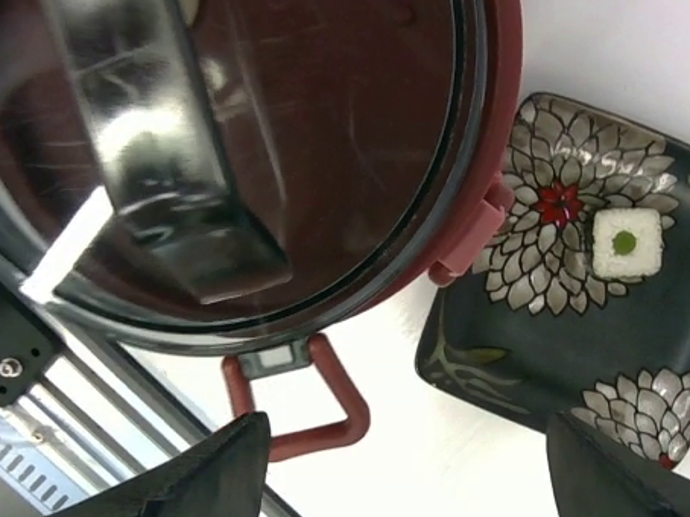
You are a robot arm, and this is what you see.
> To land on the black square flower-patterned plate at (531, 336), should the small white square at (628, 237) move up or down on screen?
down
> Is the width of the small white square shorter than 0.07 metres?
yes
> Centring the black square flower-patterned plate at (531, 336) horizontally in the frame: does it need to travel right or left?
left
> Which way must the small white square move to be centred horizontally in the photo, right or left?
left
